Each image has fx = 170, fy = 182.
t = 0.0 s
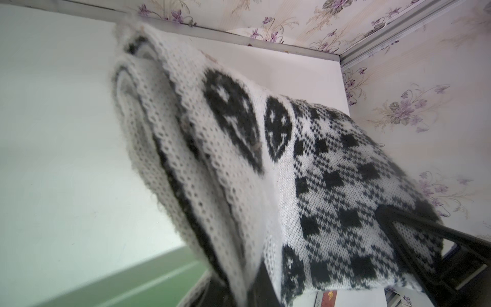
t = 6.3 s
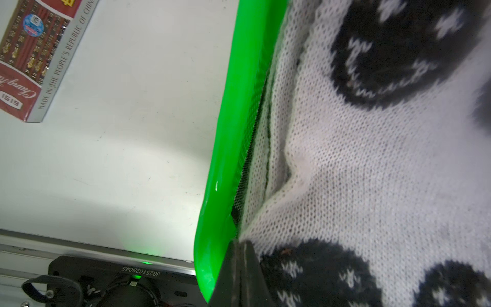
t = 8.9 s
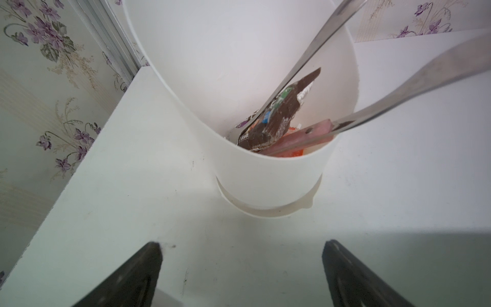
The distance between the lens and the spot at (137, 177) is 0.222 m.
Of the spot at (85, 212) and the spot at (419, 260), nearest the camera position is the spot at (419, 260).
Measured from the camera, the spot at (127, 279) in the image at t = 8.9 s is 0.068 m away.
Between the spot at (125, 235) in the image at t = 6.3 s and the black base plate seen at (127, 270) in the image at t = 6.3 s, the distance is 0.039 m.
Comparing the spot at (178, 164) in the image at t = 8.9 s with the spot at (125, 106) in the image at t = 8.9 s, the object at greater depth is the spot at (125, 106) in the image at t = 8.9 s.
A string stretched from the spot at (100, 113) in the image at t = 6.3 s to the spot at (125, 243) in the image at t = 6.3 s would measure 0.145 m.
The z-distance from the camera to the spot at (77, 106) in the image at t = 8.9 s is 0.306 m.
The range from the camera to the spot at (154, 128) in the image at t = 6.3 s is 0.189 m.
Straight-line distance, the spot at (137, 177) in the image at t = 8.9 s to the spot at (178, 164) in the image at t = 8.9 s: 0.054 m.
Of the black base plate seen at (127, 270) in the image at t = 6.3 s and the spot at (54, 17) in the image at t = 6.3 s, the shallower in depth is the spot at (54, 17) in the image at t = 6.3 s.
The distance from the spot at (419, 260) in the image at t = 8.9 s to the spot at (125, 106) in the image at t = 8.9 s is 0.437 m.
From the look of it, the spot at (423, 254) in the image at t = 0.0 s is 0.171 m from the camera.
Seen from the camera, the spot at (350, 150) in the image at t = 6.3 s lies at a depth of 0.098 m.
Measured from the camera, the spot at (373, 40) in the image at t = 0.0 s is 0.493 m away.
